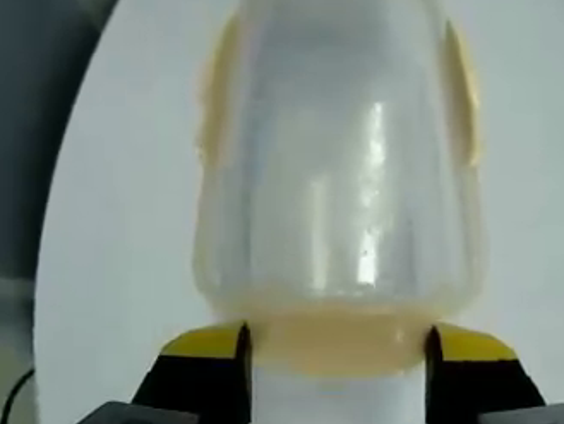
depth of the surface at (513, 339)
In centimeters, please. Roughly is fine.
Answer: 20
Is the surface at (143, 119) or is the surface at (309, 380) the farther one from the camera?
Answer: surface at (143, 119)
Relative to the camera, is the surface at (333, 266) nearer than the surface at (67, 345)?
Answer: yep
